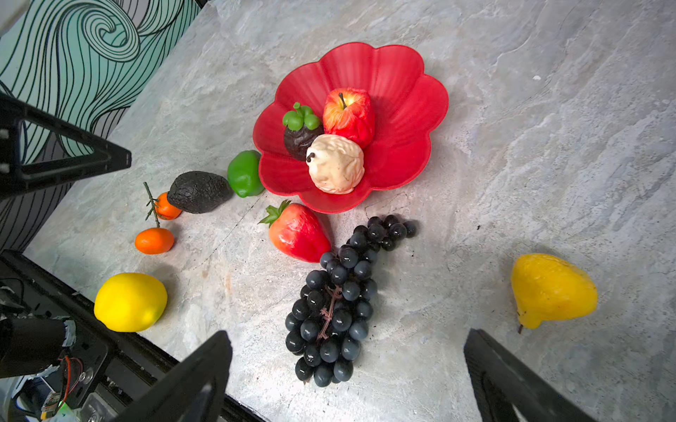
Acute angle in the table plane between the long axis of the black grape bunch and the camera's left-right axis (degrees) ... 60°
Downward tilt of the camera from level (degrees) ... 61°
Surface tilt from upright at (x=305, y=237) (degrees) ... 48°
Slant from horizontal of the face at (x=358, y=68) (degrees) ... 47°
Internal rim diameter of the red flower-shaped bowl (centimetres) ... 23.3 centimetres
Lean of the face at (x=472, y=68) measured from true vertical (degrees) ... 90°
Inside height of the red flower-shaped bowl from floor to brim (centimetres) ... 4.7 centimetres
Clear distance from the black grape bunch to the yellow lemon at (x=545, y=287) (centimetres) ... 9.1 centimetres
